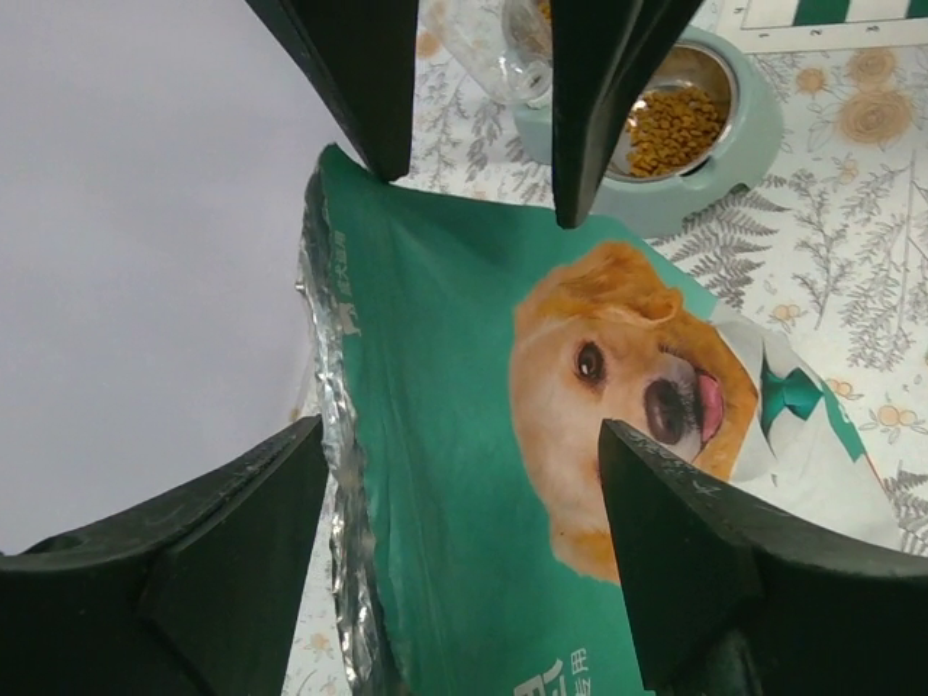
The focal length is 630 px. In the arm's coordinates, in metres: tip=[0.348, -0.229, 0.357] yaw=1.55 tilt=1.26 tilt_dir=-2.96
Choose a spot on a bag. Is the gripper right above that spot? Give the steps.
Bag: at (512, 329)
Where the gripper would land: (485, 440)
Error right in the picture ≈ 0.001 m
Error up in the picture ≈ 0.035 m
Picture right, in the arm's axes = (cos(yaw), sin(yaw)) = (cos(1.55), sin(1.55)) = (0.021, 1.000)
Picture up, in the arm's axes = (-sin(yaw), cos(yaw)) = (-1.000, 0.021)
Move = error right * picture right + error up * picture up = 0.001 * (0.021, 1.000) + 0.035 * (-1.000, 0.021) = (-0.035, 0.002) m
Target = tip + move = (0.348, -0.229) + (-0.035, 0.002) = (0.313, -0.227) m
Length of the move = sqrt((-0.035)^2 + 0.002^2) = 0.035 m
Lined up (within 0.02 m)? 0.035 >= 0.02, so no
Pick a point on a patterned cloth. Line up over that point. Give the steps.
Patterned cloth: at (892, 254)
Where the gripper would land: (485, 440)
Error right in the picture ≈ 0.127 m
Error up in the picture ≈ 0.167 m
Picture right, in the arm's axes = (cos(yaw), sin(yaw)) = (cos(1.55), sin(1.55)) = (0.021, 1.000)
Picture up, in the arm's axes = (-sin(yaw), cos(yaw)) = (-1.000, 0.021)
Move = error right * picture right + error up * picture up = 0.127 * (0.021, 1.000) + 0.167 * (-1.000, 0.021) = (-0.164, 0.131) m
Target = tip + move = (0.348, -0.229) + (-0.164, 0.131) = (0.184, -0.098) m
Length of the move = sqrt((-0.164)^2 + 0.131^2) = 0.210 m
Already lined up (within 0.02 m)? 0.210 >= 0.02, so no
